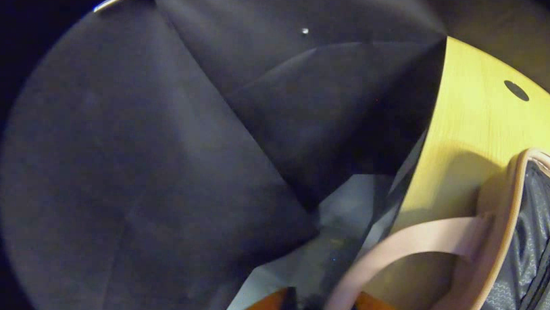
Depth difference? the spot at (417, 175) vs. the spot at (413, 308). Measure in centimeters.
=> 5.4
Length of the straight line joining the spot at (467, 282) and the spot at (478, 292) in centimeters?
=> 1.7
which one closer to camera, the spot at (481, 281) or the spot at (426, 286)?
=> spot at (481, 281)
